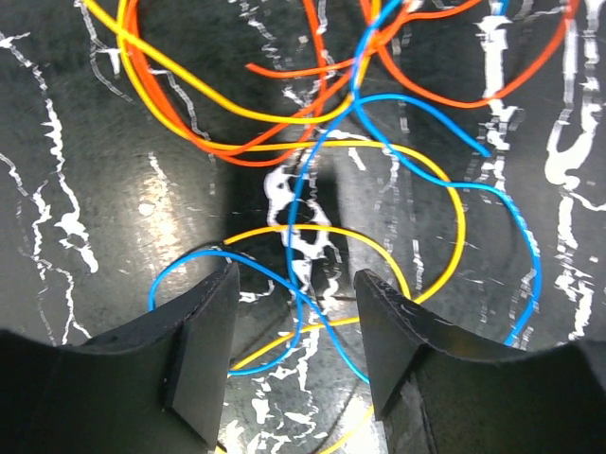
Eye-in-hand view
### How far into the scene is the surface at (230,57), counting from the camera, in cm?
14.3 cm from the camera.

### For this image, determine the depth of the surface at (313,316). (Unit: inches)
The depth is 6.8 in.

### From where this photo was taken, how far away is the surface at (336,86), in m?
The surface at (336,86) sits about 0.135 m away.

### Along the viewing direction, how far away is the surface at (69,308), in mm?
Approximately 159 mm.

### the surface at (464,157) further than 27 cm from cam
no

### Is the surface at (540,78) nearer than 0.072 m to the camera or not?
no

